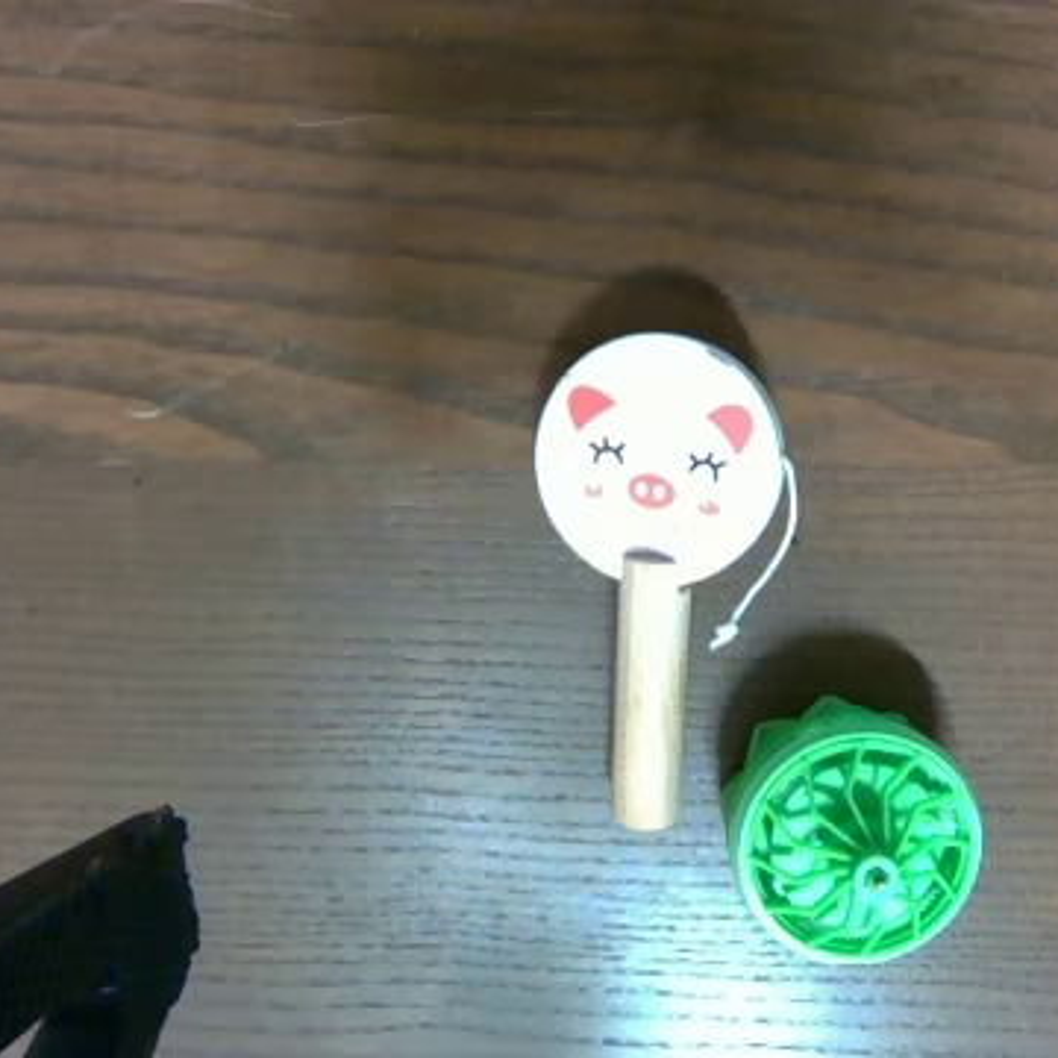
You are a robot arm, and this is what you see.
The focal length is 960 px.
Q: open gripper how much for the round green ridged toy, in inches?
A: 2.0
